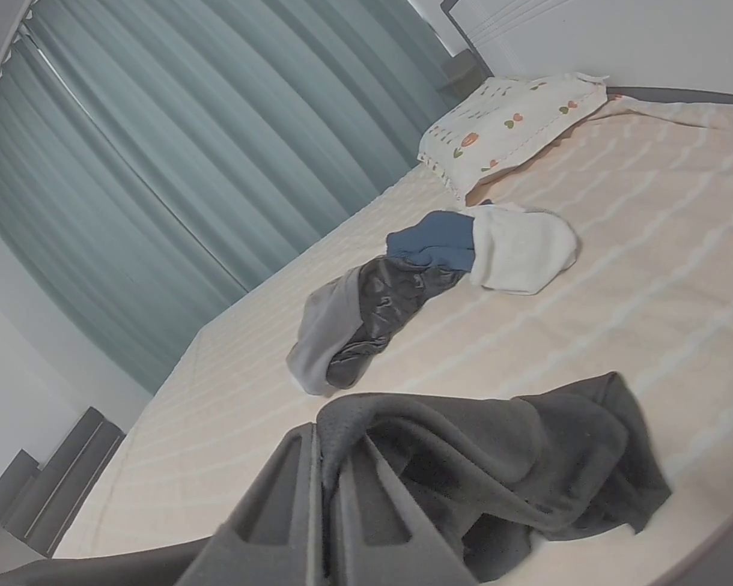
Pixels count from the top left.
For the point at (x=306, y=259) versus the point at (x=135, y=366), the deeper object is the point at (x=135, y=366).
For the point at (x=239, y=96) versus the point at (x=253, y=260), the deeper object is the point at (x=253, y=260).
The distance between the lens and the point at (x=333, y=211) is 1.6 m.
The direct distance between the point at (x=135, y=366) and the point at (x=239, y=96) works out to 2.3 m.
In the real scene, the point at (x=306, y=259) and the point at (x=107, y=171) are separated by 1.4 m, point to point.
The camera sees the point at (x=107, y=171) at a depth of 1.4 m.
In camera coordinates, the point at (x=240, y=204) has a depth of 1.6 m.
